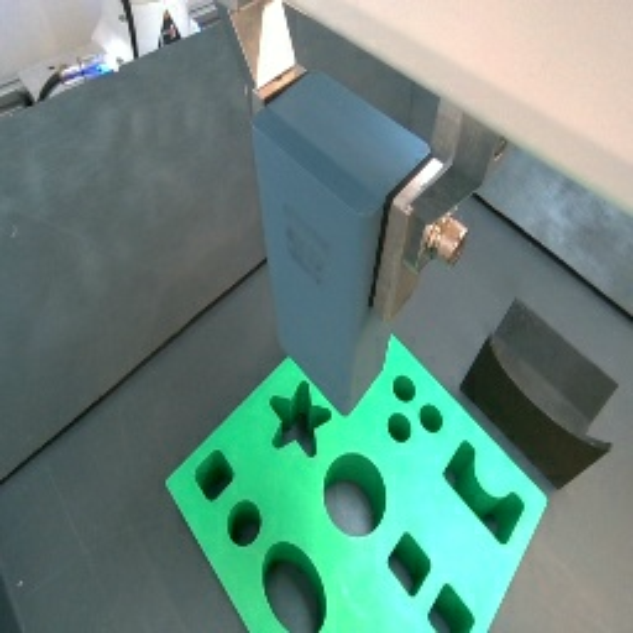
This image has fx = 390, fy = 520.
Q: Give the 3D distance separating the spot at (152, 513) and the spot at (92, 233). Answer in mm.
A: 202 mm
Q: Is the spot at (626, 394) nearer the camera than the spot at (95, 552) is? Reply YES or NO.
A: NO
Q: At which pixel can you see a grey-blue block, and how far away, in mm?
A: (330, 236), 125 mm
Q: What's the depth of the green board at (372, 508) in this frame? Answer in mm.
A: 363 mm
